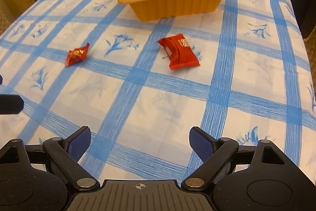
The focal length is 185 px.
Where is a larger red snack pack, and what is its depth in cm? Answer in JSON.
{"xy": [178, 55], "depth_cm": 25.2}
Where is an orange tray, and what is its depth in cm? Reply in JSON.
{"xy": [179, 6], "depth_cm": 31.1}
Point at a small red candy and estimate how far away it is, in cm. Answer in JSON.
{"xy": [76, 57], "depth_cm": 29.3}
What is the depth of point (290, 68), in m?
0.227
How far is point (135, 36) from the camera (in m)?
0.318
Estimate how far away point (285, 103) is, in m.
0.199
